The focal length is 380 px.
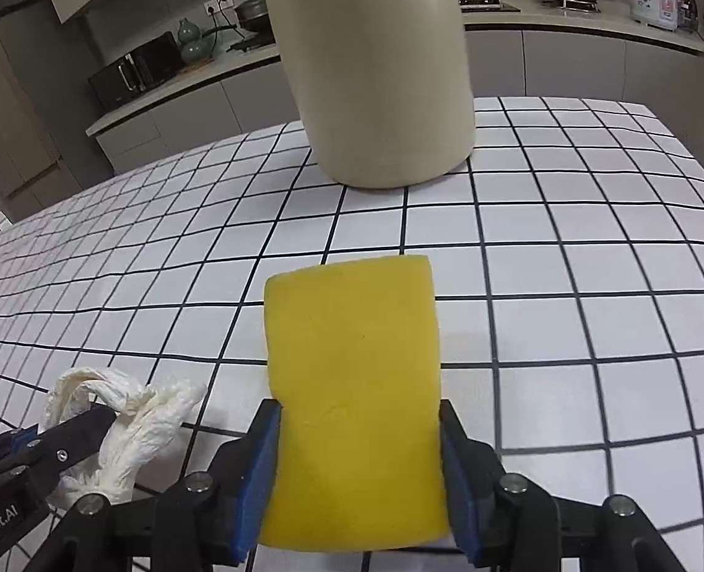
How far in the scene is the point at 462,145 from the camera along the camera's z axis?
0.24m

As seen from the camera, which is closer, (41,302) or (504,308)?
(504,308)

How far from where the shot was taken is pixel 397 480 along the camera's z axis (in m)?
0.09

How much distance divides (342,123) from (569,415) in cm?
20.5

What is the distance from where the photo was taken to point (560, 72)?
111.8cm

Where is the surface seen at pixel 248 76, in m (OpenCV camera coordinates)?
(-0.418, -0.862, 1.343)

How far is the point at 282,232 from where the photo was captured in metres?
0.25

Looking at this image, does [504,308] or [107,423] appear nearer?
[107,423]

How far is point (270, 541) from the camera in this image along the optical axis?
0.09 metres

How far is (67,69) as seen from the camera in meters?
1.43

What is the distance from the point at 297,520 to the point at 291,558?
0.04 meters

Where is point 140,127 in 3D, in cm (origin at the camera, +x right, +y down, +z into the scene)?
(-103.7, -80.0, 155.4)

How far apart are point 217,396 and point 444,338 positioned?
0.11m

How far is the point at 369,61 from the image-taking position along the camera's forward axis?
0.19m

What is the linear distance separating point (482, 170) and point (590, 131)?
0.411ft

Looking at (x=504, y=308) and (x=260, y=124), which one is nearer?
(x=504, y=308)

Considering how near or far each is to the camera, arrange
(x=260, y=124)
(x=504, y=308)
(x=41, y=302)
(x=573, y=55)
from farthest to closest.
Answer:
(x=260, y=124), (x=573, y=55), (x=41, y=302), (x=504, y=308)

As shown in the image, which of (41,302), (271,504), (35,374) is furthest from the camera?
(41,302)

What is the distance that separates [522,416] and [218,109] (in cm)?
170.3

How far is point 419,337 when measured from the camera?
0.11 m

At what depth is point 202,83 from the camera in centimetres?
139.9

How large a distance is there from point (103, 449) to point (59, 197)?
2270mm

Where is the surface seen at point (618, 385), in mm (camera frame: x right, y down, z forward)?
(112, 40, 126)
